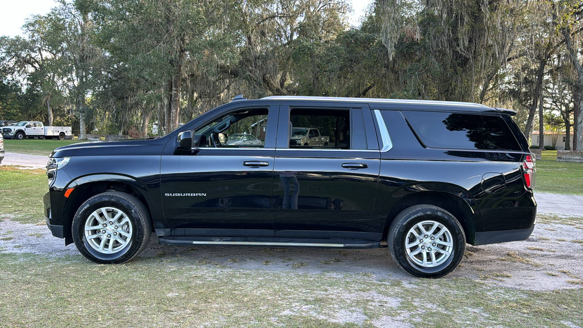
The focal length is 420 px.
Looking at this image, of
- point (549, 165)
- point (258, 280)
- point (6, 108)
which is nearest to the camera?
point (258, 280)

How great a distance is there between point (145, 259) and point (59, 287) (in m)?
1.11

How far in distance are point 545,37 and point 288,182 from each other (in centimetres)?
2382

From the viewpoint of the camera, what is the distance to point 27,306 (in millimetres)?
3467

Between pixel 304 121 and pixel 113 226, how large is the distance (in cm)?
242

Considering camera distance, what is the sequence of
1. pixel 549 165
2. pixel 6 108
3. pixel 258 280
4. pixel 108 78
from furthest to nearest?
pixel 6 108 → pixel 108 78 → pixel 549 165 → pixel 258 280

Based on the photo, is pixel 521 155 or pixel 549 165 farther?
pixel 549 165

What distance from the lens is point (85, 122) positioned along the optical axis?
4297 cm

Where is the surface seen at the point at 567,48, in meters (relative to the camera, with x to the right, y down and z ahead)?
(16.07, -6.74, 24.70)

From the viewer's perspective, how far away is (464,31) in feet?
62.5

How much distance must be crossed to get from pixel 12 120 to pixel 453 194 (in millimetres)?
63498

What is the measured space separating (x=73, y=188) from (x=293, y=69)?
69.2 ft

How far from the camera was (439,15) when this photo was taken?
19.9 m

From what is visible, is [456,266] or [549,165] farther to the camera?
[549,165]

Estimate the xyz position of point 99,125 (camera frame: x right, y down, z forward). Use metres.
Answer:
(-25.95, -5.20, 57.38)

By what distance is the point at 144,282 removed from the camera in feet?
13.5

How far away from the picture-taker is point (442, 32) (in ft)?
65.2

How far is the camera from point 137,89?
35750 mm

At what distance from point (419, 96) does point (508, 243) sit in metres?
15.5

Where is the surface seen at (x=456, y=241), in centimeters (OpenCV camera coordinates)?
(173, 81, 443)

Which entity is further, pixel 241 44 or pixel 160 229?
pixel 241 44

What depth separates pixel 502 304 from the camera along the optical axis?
3.74 meters

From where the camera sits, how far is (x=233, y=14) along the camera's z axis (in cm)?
2197
